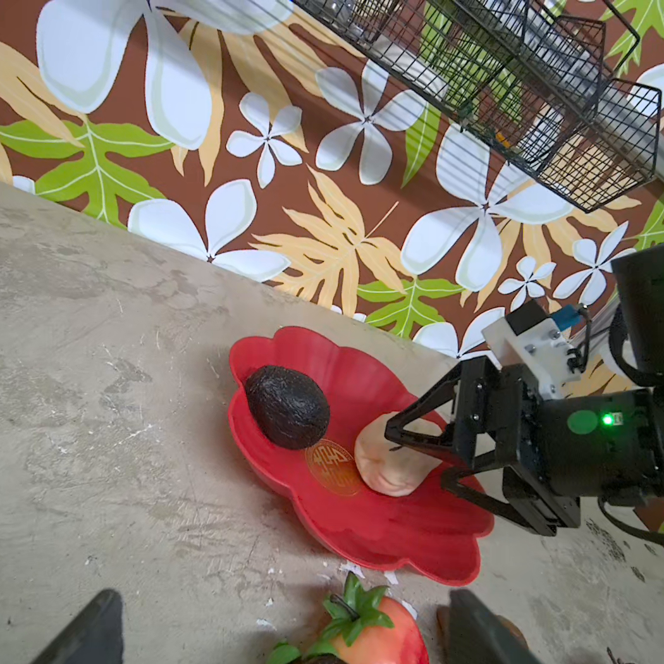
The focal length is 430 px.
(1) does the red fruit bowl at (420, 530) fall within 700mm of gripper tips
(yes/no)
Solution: yes
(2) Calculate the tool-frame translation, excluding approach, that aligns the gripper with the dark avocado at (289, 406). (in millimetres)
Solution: 7 right, 83 down
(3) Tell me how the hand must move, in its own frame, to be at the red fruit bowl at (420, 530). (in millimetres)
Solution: 116 right, 178 down, 199 forward
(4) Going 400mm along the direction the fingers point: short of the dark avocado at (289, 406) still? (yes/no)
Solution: no
